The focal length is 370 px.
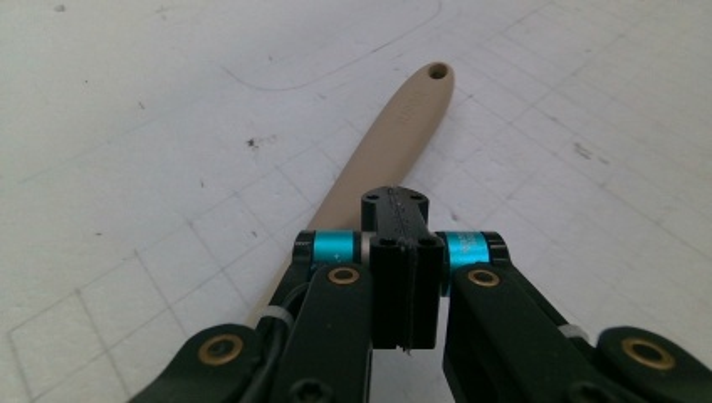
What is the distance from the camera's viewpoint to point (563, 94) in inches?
7.26

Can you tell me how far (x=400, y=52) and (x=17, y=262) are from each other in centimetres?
18.8

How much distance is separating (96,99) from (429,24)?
0.589 ft

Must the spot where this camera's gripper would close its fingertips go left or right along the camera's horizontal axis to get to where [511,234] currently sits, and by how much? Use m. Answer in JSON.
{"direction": "right", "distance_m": 0.050}

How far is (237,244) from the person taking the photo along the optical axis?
13.2cm

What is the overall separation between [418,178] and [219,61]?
121mm

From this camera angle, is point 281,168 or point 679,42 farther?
point 679,42

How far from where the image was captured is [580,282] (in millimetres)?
129

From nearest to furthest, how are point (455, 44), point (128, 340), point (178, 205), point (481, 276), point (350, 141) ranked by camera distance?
point (481, 276) < point (128, 340) < point (178, 205) < point (350, 141) < point (455, 44)

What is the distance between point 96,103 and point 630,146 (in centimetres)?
24.7

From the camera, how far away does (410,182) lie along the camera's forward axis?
14.8cm

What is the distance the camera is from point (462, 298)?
65mm

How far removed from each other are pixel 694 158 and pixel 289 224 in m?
0.183

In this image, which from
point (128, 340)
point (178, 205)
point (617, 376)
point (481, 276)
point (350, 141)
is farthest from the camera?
point (350, 141)

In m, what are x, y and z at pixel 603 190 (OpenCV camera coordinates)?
(0.104, -0.004, 0.152)

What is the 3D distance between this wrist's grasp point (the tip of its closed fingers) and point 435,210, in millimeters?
36

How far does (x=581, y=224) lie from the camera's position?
142 millimetres

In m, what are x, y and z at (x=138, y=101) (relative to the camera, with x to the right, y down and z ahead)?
(-0.101, -0.046, 0.169)

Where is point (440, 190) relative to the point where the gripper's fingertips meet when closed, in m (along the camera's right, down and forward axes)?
(0.025, -0.012, 0.035)

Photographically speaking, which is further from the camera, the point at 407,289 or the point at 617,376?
the point at 407,289

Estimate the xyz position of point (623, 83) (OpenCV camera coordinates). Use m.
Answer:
(0.143, -0.063, 0.193)

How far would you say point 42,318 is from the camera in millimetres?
114

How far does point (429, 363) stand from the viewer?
11.2 cm

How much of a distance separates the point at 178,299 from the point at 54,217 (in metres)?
0.061

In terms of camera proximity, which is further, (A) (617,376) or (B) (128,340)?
(B) (128,340)

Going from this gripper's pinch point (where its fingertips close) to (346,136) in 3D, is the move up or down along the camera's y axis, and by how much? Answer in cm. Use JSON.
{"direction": "up", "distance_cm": 3.6}

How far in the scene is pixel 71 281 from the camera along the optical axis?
12.1cm
